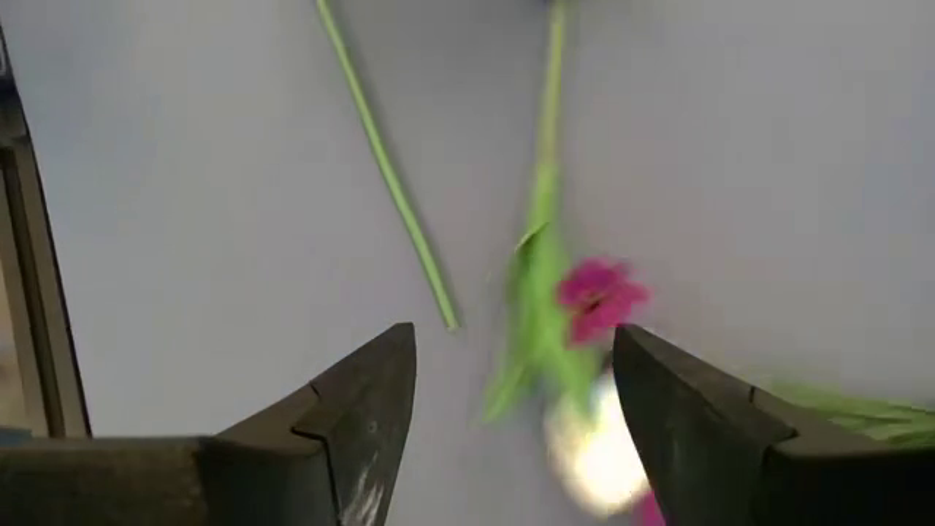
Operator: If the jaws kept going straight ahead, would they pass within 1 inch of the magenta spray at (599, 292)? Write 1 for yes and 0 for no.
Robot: 0
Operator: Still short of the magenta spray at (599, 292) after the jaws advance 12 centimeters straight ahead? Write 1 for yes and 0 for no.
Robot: 0
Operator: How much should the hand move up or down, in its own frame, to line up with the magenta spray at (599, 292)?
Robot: 2.6 centimeters down
